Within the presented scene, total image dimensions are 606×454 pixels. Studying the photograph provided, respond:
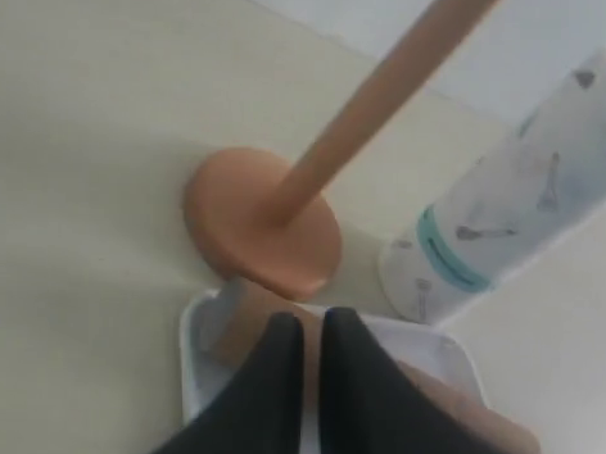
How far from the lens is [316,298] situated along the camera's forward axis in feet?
1.52

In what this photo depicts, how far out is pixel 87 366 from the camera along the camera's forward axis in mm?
336

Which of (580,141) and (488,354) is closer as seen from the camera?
(580,141)

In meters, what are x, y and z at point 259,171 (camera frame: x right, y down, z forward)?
(-0.032, -0.042, 0.468)

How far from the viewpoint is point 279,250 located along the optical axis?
43.5 centimetres

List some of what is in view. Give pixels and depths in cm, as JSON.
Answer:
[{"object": "holder", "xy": [262, 218], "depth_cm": 44.1}, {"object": "tube", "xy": [240, 317], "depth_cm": 35.3}]

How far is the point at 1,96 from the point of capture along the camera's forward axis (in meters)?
0.40

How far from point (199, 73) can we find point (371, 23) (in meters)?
0.24

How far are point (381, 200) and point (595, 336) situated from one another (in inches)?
11.53

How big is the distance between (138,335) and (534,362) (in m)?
0.39

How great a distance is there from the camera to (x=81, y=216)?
1.265ft

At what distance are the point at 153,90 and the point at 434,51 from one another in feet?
0.75

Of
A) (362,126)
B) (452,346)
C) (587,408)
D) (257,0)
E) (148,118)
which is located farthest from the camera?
(257,0)

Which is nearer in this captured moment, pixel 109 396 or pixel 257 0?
pixel 109 396

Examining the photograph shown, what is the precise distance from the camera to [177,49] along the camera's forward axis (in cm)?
52.8

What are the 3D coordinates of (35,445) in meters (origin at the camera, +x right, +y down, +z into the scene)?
(-0.125, 0.102, 0.301)

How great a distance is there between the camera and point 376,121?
15.08 inches

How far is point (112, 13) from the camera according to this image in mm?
505
